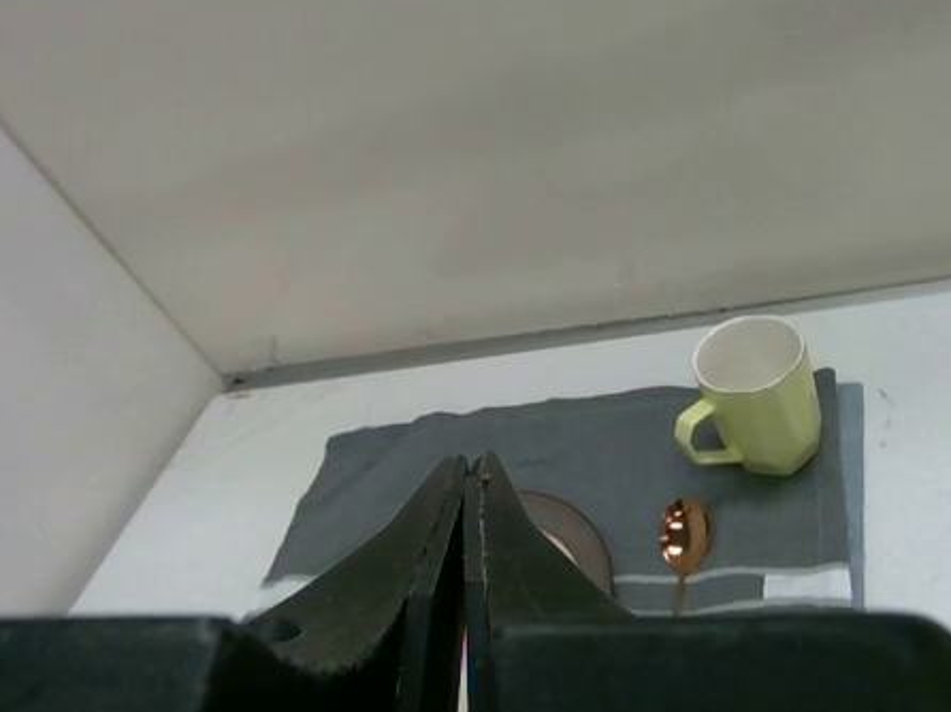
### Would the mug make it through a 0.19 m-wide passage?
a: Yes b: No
a

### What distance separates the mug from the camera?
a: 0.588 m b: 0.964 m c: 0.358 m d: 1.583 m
a

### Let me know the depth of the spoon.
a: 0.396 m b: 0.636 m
b

